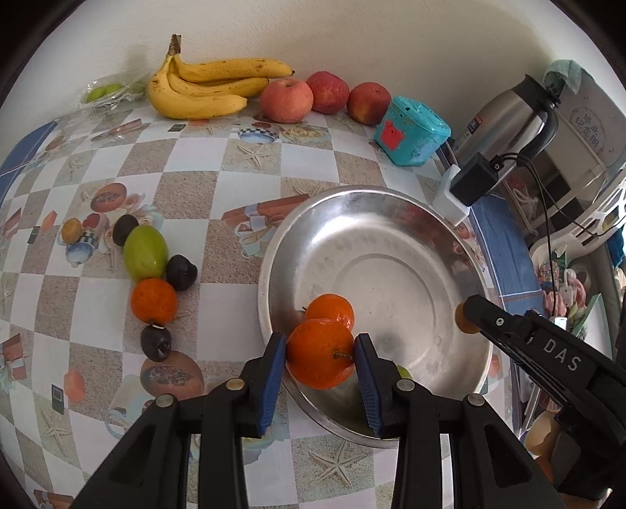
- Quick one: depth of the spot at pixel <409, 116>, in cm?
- Estimated at 24.6 centimeters.
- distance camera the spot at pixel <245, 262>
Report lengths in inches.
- I'd say 7.8 inches.
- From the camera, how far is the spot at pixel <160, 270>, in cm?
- The spot at pixel <160, 270> sits about 15.3 centimeters away.
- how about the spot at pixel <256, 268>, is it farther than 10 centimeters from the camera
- yep
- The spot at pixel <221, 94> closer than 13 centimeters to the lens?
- nope
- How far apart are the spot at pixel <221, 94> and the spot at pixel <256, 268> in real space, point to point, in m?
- ~0.262 meters
